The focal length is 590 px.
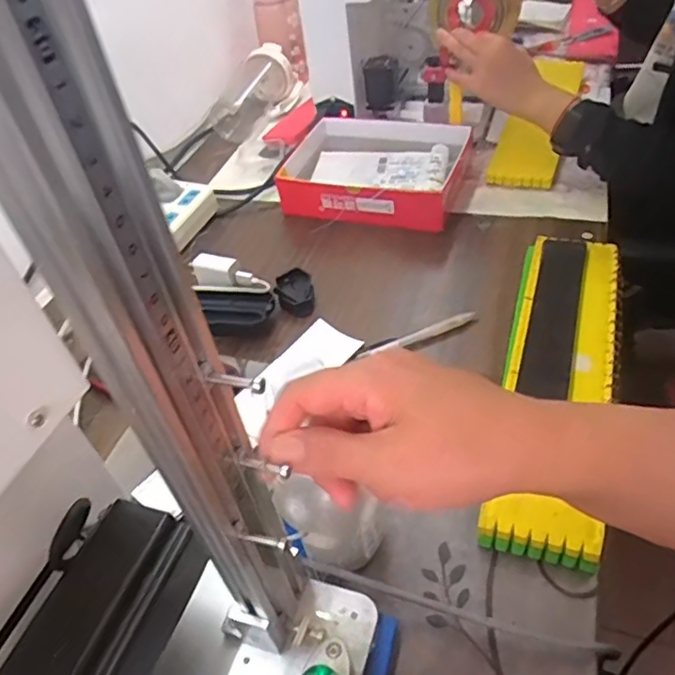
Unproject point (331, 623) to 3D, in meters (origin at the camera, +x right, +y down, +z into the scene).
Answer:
(-0.004, 0.179, 0.370)

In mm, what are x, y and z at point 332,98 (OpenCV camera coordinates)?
(-7, -331, 818)

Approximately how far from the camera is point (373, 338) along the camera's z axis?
0.584 metres

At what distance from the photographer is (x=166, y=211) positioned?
716 mm

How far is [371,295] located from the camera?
2.023ft

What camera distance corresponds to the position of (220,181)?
2.690ft

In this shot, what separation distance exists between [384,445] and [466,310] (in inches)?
13.68

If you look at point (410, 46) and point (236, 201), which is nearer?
point (236, 201)

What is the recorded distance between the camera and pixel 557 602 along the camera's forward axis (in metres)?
0.387

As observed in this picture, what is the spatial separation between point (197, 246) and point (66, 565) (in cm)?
47.8

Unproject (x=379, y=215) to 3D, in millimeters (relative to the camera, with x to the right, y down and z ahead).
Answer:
(49, -143, 696)

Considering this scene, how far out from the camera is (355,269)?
64.4 centimetres

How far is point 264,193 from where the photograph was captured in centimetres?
79.5

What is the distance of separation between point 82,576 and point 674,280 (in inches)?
26.60

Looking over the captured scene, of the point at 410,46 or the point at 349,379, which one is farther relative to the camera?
the point at 410,46

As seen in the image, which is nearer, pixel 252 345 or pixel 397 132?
pixel 252 345

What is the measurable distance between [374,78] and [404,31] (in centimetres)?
12.2

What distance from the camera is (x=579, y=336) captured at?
505mm

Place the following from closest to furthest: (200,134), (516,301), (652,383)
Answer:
(516,301)
(652,383)
(200,134)

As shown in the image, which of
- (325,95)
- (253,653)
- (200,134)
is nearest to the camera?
(253,653)

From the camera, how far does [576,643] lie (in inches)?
14.34

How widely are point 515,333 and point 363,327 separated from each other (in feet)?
0.494

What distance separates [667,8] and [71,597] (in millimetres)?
874
